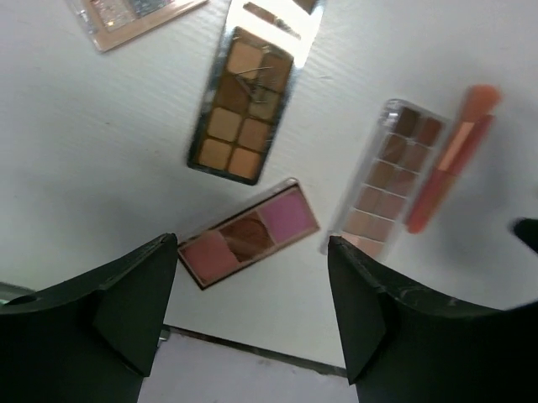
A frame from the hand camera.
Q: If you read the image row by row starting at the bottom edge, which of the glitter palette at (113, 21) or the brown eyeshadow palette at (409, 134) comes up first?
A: the brown eyeshadow palette
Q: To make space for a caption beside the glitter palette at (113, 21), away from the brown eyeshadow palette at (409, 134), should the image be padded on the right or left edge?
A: left
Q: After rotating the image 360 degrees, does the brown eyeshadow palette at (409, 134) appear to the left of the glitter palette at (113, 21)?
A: no
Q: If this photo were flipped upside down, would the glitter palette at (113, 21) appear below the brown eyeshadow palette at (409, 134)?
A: yes
